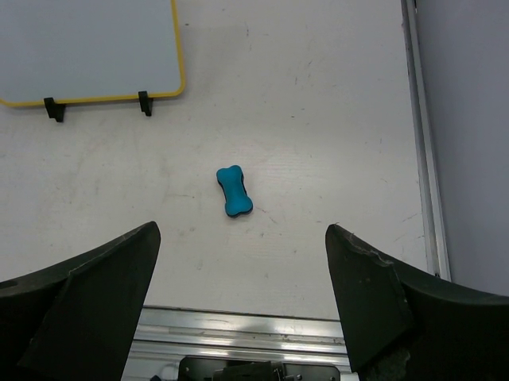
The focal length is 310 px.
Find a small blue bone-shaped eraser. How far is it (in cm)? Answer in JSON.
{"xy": [231, 178], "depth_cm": 44.6}
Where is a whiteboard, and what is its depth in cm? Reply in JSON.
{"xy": [69, 51], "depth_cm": 46.5}
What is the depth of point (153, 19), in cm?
45.0
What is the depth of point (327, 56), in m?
0.53
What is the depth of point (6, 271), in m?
0.43
